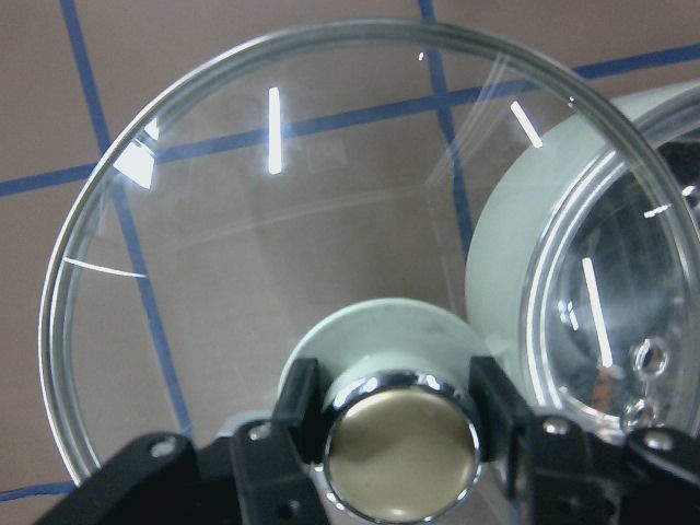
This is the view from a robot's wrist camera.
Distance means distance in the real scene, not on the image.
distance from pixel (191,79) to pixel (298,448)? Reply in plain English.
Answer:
distance from pixel (191,79) to pixel (298,448) is roughly 13.3 cm
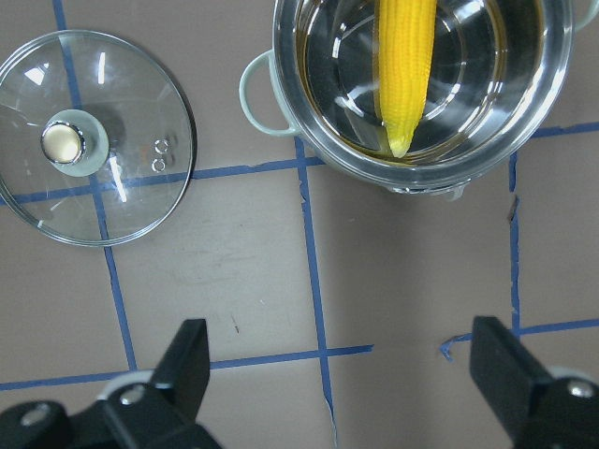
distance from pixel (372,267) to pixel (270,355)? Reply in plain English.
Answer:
distance from pixel (372,267) to pixel (270,355) is roughly 16.9 cm
